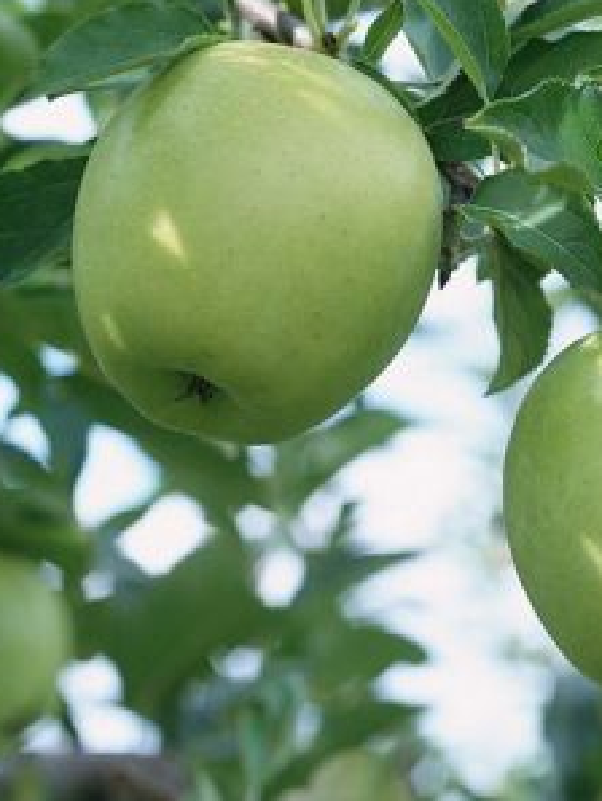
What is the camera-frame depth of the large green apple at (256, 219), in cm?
57.7
